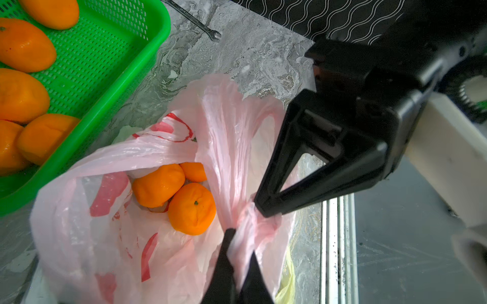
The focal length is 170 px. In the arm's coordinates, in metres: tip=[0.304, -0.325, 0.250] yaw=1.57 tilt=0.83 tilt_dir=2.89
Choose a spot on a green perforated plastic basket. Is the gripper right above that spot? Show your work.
Green perforated plastic basket: at (107, 50)
Spot straight below the gripper: (209, 218)
Offset right in the image ≈ -0.216 m
Offset up in the image ≈ 0.300 m
Image right, in the arm's axes = (cos(yaw), sin(yaw)) = (cos(1.57), sin(1.57)) = (0.001, 1.000)
Image up, in the arm's axes = (-sin(yaw), cos(yaw)) = (-1.000, 0.001)
Move = offset right × image right + offset up × image up = -0.216 × (0.001, 1.000) + 0.300 × (-1.000, 0.001) = (-0.300, -0.216) m
Goal = tip + move = (0.304, -0.325) + (-0.300, -0.216) = (0.004, -0.541) m
Length of the move = √((-0.300)² + (-0.216)²) = 0.370 m
Lined up (within 0.02 m)? 0.370 ≥ 0.02, so no
